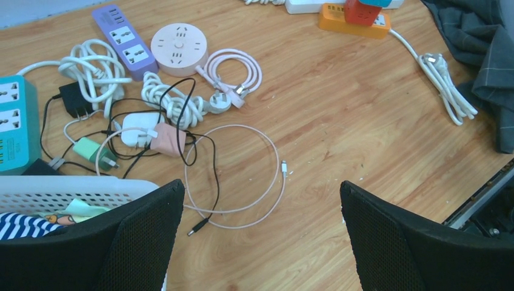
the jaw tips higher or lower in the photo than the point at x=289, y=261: higher
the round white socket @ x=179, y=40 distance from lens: 47.5cm
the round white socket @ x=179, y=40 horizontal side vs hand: left
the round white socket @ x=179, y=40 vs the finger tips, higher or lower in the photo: higher
